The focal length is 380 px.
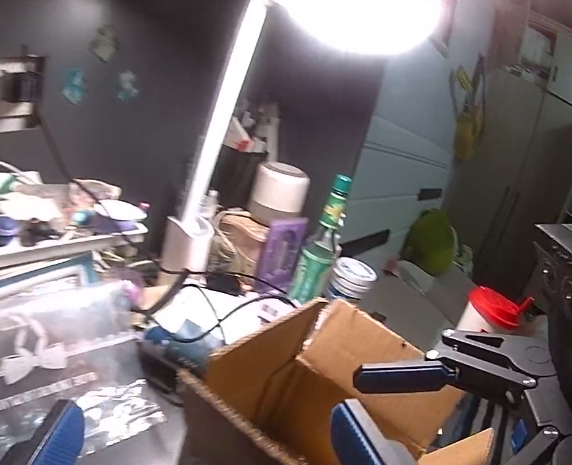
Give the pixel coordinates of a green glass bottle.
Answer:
(324, 243)

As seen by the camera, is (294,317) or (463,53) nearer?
(294,317)

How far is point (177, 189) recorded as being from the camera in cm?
63.0

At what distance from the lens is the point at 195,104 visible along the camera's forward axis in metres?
0.598

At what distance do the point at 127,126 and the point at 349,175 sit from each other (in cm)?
36.6

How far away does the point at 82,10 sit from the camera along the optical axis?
389 mm

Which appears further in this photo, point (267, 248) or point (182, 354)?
point (267, 248)

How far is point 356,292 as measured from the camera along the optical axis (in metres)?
0.621

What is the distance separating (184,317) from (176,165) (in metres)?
0.303

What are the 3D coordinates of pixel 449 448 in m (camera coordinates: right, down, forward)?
(0.149, 0.170, 0.262)

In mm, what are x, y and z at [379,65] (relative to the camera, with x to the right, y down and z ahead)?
(165, -281, 577)

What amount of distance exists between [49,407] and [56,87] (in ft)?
1.310

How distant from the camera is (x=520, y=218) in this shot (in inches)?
90.24

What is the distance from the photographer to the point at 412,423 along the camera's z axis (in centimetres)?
29.3

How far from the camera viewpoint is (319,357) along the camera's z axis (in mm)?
337

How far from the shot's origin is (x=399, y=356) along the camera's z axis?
322 mm

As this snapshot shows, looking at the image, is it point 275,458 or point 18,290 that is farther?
point 18,290

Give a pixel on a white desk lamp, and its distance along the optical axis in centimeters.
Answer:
(218, 129), 45.6 centimeters

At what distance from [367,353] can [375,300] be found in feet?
2.701
